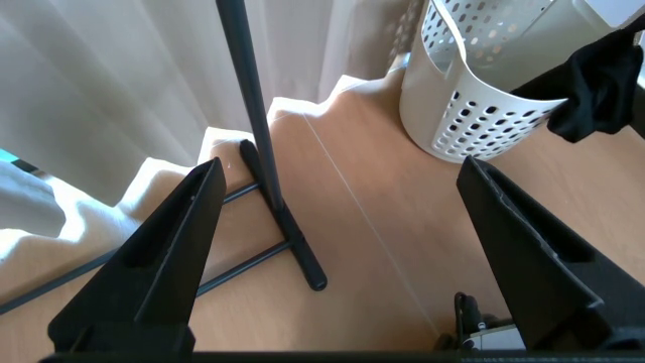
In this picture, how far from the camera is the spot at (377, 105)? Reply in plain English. The distance from the camera to the spot at (377, 105) comes out to 934 mm.
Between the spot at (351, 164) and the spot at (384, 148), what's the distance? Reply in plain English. The straight-line distance between the spot at (351, 164) and the spot at (384, 148) is 103 mm.
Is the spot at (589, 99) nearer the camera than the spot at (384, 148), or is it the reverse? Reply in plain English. Of the spot at (384, 148) and the spot at (589, 99), the one nearer the lens is the spot at (589, 99).
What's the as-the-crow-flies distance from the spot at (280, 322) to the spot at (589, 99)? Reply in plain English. From the spot at (280, 322) to the spot at (589, 99) it is 709 mm.
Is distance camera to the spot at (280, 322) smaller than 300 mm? no
